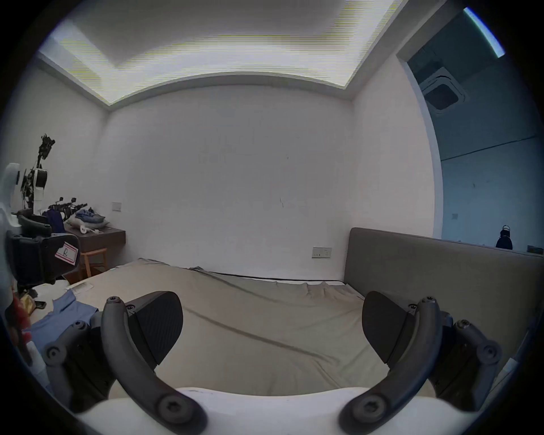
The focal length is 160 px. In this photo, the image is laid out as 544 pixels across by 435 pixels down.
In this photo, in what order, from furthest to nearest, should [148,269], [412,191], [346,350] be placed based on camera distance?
[148,269], [412,191], [346,350]

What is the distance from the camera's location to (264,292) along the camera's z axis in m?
1.03

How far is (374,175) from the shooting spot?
105.5 cm

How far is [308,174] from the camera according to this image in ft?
4.28

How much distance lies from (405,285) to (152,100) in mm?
2778

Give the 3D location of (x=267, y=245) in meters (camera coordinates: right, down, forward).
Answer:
(-0.034, 0.225, 1.310)

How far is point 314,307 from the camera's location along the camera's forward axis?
0.87 meters

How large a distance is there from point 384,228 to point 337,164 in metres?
0.69

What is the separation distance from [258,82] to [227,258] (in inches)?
67.31

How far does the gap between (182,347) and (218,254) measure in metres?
0.90

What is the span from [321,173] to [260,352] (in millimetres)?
1312

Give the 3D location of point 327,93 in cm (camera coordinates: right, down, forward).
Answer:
(57.2, -128.4, 127.8)

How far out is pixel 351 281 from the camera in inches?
46.68

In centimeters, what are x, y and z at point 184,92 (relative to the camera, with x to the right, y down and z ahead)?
(-94.2, -135.1, 122.2)

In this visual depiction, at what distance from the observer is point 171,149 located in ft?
4.09

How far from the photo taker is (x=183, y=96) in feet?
4.02

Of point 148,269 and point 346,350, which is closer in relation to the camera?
point 346,350

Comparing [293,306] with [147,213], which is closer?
[293,306]

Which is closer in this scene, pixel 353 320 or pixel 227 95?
pixel 353 320

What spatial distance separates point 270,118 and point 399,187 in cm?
117.8

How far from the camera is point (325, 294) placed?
103.4 cm

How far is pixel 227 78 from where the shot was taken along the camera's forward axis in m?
1.17

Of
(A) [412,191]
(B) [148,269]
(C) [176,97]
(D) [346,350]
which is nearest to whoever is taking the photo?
(D) [346,350]
